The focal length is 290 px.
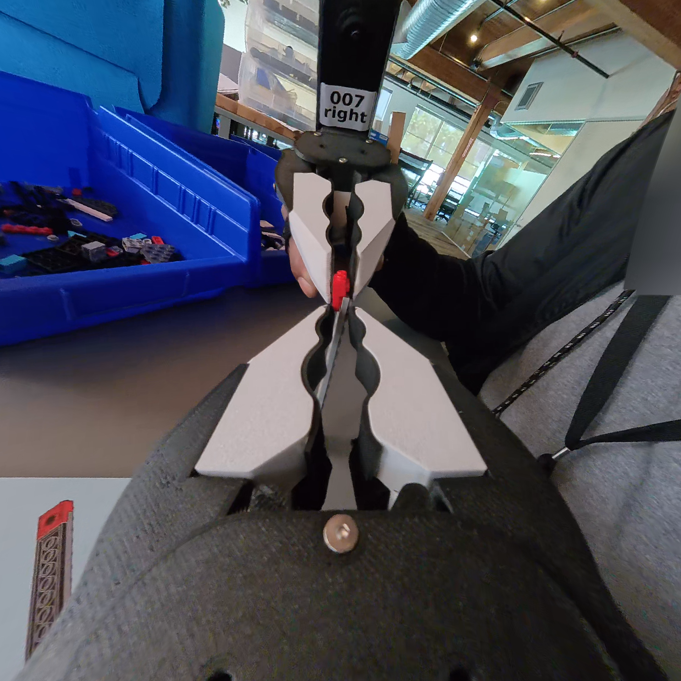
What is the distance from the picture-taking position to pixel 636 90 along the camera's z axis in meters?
3.409

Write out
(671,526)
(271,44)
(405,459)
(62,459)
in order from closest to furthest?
(405,459) → (62,459) → (671,526) → (271,44)

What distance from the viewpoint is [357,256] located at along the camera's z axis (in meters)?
0.152

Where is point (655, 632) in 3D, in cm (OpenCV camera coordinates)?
(18.6, 17.2, 16.8)

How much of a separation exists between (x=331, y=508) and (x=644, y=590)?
0.200m

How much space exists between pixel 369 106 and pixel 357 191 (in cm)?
7.4

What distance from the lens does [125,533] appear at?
0.177 feet

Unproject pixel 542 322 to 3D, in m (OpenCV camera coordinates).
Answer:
(0.212, -0.019, 0.299)

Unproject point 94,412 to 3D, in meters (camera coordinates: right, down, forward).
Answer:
(-0.144, 0.042, 0.167)

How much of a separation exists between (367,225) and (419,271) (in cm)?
18.5

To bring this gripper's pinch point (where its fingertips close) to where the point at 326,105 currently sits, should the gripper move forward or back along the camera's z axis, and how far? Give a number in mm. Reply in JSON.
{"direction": "forward", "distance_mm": 54}

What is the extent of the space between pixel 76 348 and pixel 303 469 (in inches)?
8.36

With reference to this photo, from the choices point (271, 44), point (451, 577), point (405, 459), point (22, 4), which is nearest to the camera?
point (451, 577)

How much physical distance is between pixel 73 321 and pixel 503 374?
0.392 m

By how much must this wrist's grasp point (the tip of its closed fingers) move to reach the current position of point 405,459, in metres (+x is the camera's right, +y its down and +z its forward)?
(0.015, 0.044, -0.086)

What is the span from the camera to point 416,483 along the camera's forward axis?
2.40 inches

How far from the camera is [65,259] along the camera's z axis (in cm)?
24.7

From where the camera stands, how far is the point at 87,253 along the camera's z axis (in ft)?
0.835

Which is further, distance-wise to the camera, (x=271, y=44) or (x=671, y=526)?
(x=271, y=44)

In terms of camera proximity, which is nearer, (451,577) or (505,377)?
(451,577)

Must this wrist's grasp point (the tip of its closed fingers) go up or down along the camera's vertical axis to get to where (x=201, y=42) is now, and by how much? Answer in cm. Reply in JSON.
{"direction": "up", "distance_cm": 39.0}

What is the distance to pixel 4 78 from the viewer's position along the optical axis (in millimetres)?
277

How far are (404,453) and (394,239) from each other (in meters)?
0.279

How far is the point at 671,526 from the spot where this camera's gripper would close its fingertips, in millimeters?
241

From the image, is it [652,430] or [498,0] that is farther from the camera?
[498,0]

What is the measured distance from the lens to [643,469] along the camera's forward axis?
0.194 meters

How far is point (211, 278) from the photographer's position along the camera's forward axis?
0.826 feet
